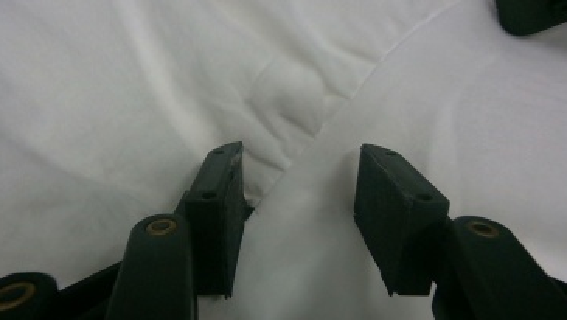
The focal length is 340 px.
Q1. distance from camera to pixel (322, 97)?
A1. 0.172 m.

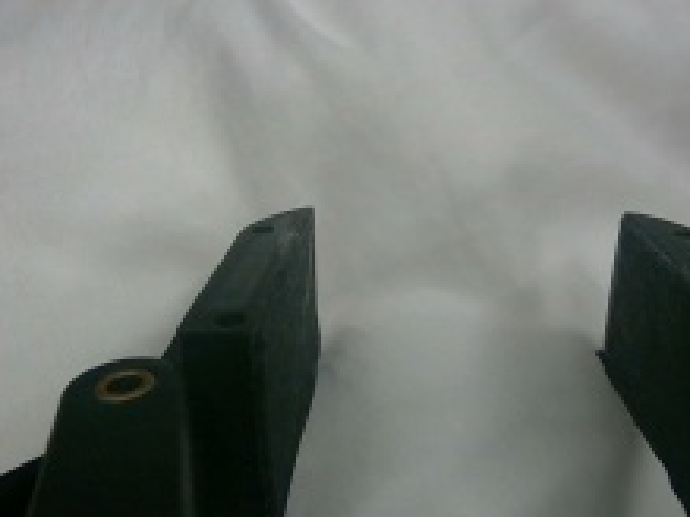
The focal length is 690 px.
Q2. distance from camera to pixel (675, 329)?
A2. 0.084 m.

